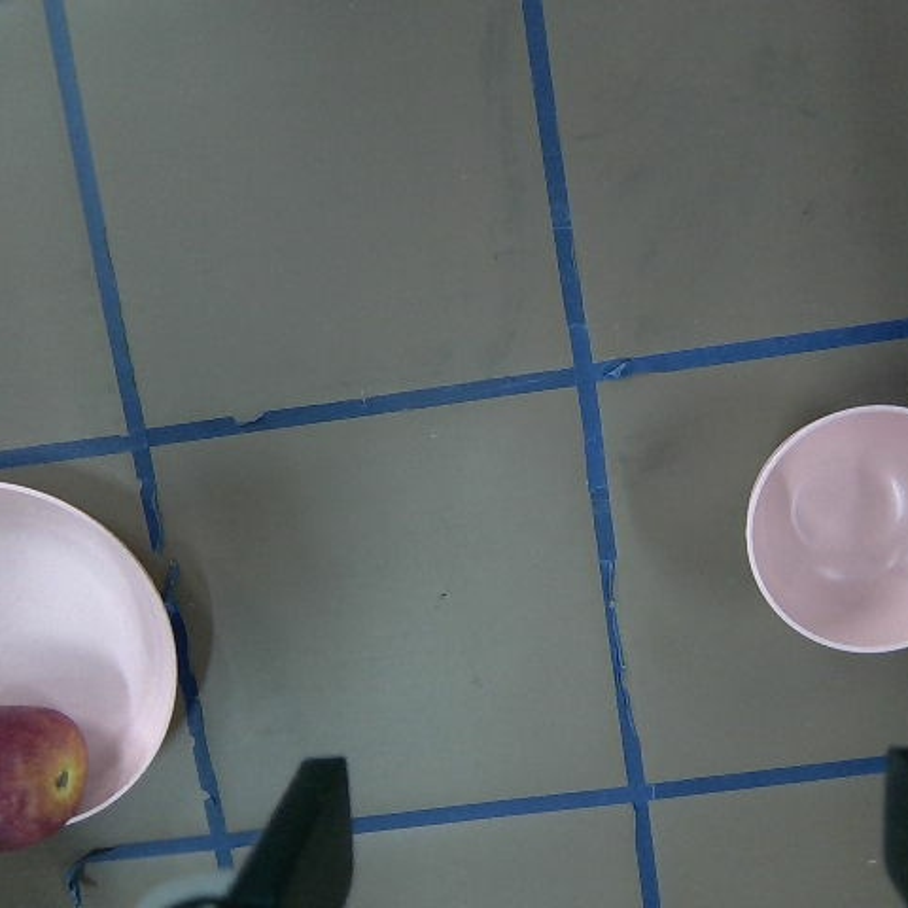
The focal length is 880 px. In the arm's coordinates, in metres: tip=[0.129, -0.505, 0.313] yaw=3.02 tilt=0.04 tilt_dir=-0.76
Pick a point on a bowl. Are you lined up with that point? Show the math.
Bowl: at (873, 530)
Spot straight below the gripper: (592, 517)
Offset right in the picture ≈ 0.146 m
Offset up in the picture ≈ -0.008 m
Picture right, in the arm's axes = (cos(yaw), sin(yaw)) = (cos(3.02), sin(3.02)) = (-0.993, 0.121)
Picture up, in the arm's axes = (-sin(yaw), cos(yaw)) = (-0.121, -0.993)
Move = offset right × picture right + offset up × picture up = 0.146 × (-0.993, 0.121) + (-0.008) × (-0.121, -0.993) = (-0.144, 0.026) m
Target = tip + move = (0.129, -0.505) + (-0.144, 0.026) = (-0.015, -0.479) m
Distance to move = √((-0.144)² + 0.026²) = 0.146 m
Lined up (within 0.02 m)? 0.146 ≥ 0.02, so no
